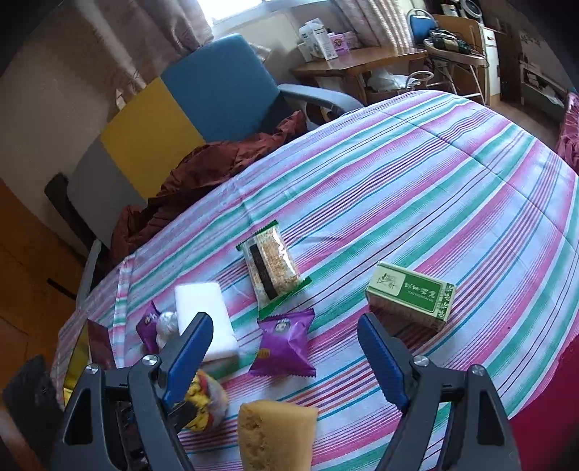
Q: The surface at column 380, row 152 and the purple packet at column 284, row 342: which of them is farther from the lens?
A. the surface at column 380, row 152
B. the purple packet at column 284, row 342
A: A
Q: Guess how far the surface at column 398, row 413 is from the lens.
A. 6.7 centimetres
B. 22.3 centimetres
C. 12.2 centimetres
D. 40.7 centimetres
A: C
Q: Between the surface at column 174, row 257 and the surface at column 288, row 417, which is at greater depth?
A. the surface at column 174, row 257
B. the surface at column 288, row 417
A: A
Q: Depth check: is the surface at column 307, row 62 in front of the surface at column 394, row 131 from the camera's point of view?
A. No
B. Yes
A: A
Q: Need depth of the surface at column 434, row 356 from the camera.
A. 26.8 centimetres
B. 6.8 centimetres
C. 53.1 centimetres
D. 13.5 centimetres
A: D
Q: Give an estimate of the distance between the surface at column 174, row 257 and the purple packet at column 284, row 342.
A. 27.8 centimetres
B. 84.0 centimetres
C. 58.1 centimetres
D. 40.2 centimetres
A: A
